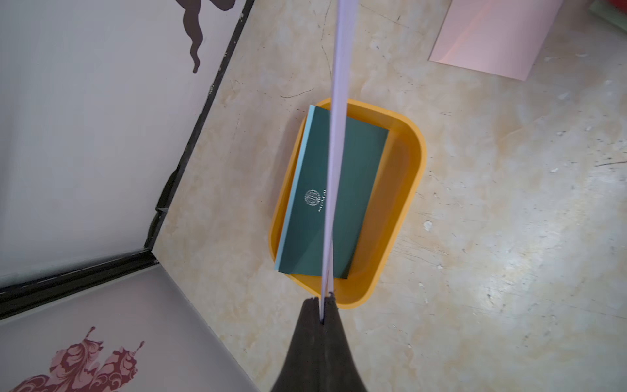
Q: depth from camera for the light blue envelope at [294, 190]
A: 29.6 cm.
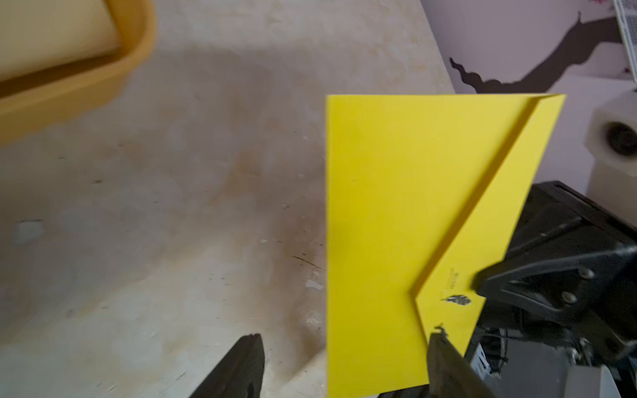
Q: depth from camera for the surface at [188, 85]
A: 25.4 cm.
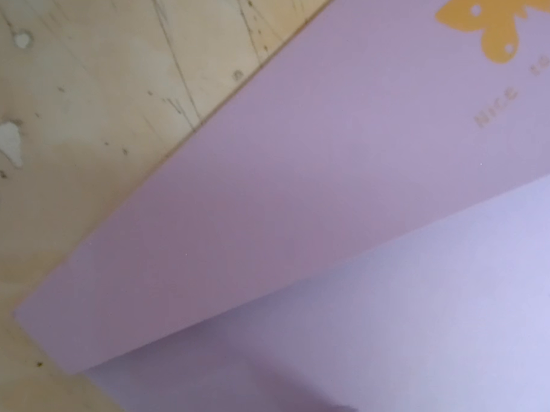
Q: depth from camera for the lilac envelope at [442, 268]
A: 8.6 cm.
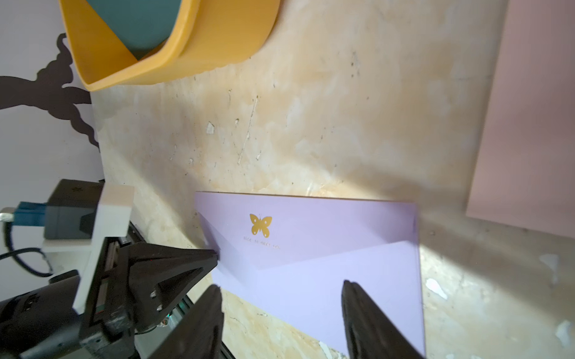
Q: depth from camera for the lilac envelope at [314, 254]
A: 15.6 cm.
